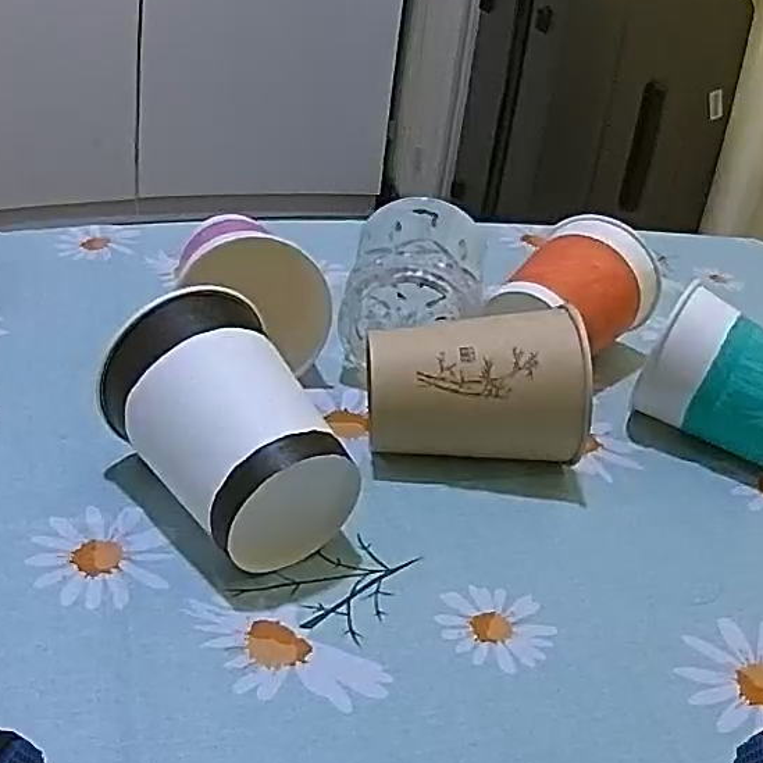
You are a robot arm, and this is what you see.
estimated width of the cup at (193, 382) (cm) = 5.9
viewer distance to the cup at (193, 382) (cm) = 29.0
